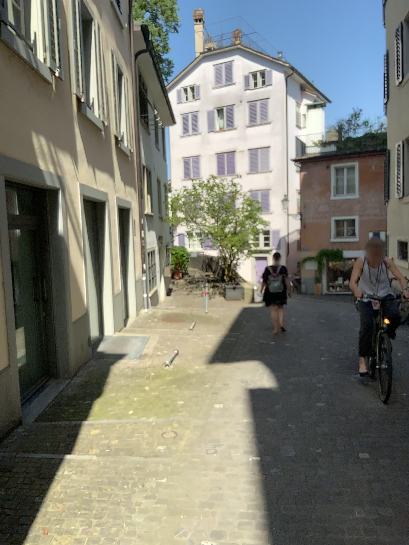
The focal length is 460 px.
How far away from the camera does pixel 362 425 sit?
3973 mm

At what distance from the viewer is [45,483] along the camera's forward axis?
299 centimetres

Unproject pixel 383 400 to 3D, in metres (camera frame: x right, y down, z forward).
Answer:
(1.81, 1.31, 4.66)

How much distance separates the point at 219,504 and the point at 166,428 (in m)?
1.43

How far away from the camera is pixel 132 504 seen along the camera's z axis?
2.76 metres

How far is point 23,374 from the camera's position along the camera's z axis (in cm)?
475

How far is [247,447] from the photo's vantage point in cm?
358

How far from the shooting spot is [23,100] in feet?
15.5

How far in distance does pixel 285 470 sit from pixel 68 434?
6.35ft

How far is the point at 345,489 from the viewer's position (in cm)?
287

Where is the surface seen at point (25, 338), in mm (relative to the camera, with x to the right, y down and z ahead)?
(-1881, 708, 4805)

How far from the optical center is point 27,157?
187 inches

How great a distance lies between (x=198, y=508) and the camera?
2.70 meters

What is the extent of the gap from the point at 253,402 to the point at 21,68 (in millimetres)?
4182

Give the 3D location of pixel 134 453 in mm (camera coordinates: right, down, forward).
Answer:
(-550, 1411, 3549)
